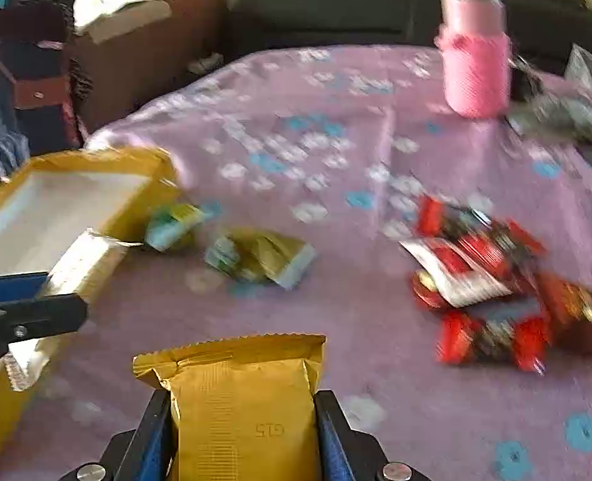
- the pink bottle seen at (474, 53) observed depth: 0.347 m
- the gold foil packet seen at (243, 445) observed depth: 0.087 m
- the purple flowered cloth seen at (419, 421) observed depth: 0.164 m
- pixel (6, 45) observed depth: 0.781 m
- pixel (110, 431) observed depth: 0.172 m
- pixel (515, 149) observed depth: 0.334 m
